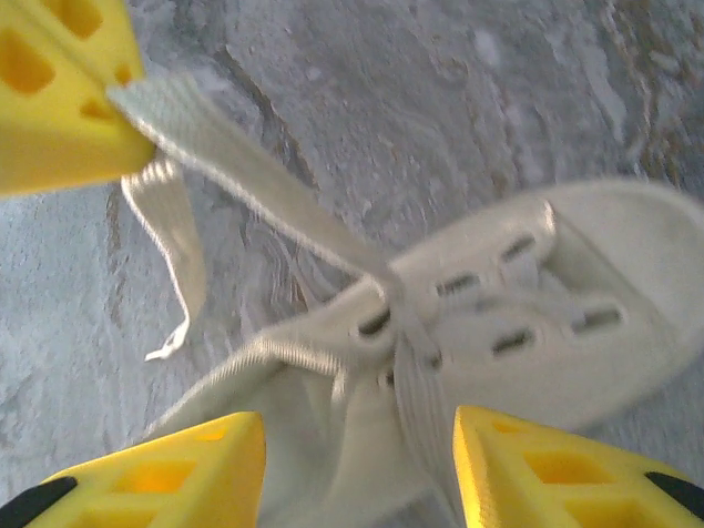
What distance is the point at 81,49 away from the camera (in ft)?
0.296

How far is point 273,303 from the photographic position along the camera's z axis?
0.237m

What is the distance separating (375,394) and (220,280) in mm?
154

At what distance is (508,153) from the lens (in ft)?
0.781

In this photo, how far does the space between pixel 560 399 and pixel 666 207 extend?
0.271ft

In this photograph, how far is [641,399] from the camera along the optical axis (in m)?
0.179

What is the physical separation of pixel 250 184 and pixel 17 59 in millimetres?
50

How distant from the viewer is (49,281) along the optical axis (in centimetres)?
28.3

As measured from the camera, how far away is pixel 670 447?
17.0cm

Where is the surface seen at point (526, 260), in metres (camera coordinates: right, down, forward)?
(0.062, -0.001, 0.155)

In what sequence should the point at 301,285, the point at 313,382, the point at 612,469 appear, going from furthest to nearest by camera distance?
the point at 301,285 → the point at 313,382 → the point at 612,469

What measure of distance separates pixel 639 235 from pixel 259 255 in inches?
7.26

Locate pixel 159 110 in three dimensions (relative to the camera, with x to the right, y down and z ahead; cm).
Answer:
(-4.0, -3.2, 9.0)

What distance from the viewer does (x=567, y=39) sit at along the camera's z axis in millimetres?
258

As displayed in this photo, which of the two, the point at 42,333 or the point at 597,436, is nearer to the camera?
the point at 597,436

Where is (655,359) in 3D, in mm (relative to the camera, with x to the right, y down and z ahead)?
(104, 33, 146)

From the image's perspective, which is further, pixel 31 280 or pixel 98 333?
pixel 31 280

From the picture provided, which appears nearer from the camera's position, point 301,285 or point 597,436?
point 597,436

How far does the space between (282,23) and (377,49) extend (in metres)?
0.086

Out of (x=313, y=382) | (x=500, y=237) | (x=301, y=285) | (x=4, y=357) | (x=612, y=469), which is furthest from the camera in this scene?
(x=4, y=357)

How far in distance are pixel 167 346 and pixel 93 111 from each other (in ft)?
0.580

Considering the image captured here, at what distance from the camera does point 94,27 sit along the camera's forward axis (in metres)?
0.096

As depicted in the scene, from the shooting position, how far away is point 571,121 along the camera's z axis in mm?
236
